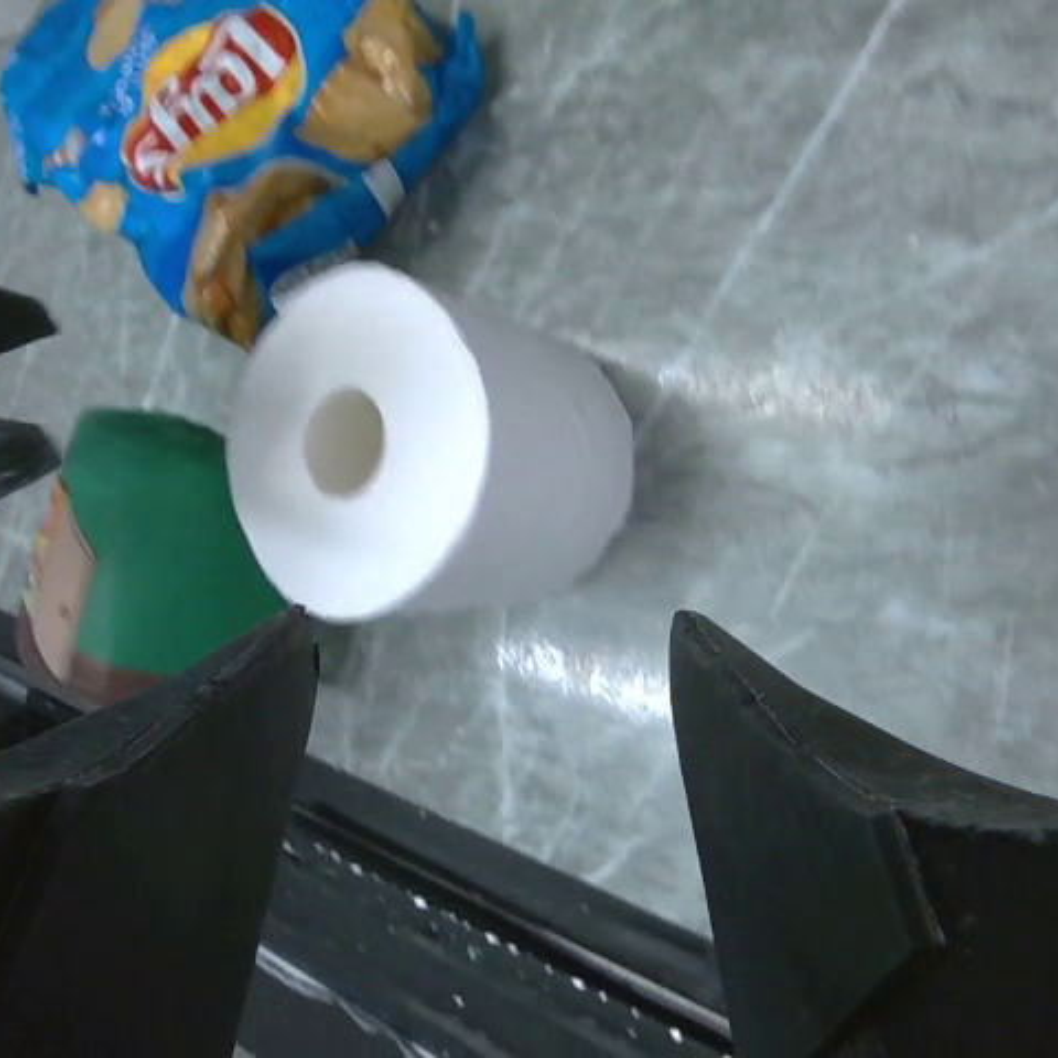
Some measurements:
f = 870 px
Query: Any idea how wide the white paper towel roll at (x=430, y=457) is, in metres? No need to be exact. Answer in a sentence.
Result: Width-wise, the white paper towel roll at (x=430, y=457) comes in at 0.14 metres.
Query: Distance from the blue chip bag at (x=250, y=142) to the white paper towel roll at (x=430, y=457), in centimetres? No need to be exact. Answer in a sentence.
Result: The white paper towel roll at (x=430, y=457) and the blue chip bag at (x=250, y=142) are 20 centimetres apart.
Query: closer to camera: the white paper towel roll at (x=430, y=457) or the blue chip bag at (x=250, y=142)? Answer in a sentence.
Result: Weighing the white paper towel roll at (x=430, y=457) against the blue chip bag at (x=250, y=142) for camera distance, the nearer is the white paper towel roll.
